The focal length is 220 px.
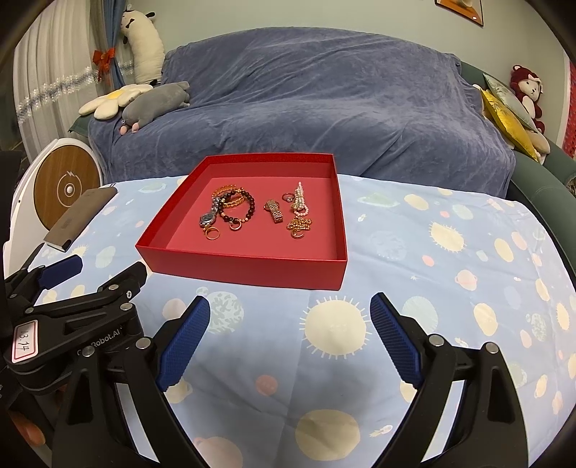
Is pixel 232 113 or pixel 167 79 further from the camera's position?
pixel 167 79

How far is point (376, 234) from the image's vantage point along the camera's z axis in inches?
11.27

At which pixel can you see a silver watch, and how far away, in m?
(208, 216), 0.319 m

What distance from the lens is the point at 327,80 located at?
36.55 inches

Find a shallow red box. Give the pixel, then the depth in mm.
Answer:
(248, 274), 222 mm

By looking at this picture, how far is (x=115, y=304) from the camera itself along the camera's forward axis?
85 mm

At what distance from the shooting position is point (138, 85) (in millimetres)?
936

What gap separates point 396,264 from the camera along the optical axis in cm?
24.8

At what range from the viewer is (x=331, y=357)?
17.6 centimetres

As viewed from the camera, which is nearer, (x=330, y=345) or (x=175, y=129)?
(x=330, y=345)

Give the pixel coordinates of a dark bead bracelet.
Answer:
(239,209)

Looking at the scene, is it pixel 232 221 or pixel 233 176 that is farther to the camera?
pixel 233 176

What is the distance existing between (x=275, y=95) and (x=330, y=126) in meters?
0.449

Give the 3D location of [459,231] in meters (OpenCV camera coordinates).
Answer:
(0.281, -0.004, 0.286)

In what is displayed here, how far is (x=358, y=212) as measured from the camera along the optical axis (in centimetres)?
31.8

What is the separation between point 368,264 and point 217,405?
0.728 feet

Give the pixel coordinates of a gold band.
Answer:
[274, 212]

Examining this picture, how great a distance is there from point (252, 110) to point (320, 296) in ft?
2.855

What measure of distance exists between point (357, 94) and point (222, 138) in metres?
0.705

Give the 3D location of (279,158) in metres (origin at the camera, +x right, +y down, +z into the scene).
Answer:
(-0.015, -0.134, 0.381)

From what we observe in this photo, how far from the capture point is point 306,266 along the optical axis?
0.203m

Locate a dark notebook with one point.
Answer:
[81,216]

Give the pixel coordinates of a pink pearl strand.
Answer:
(299, 198)
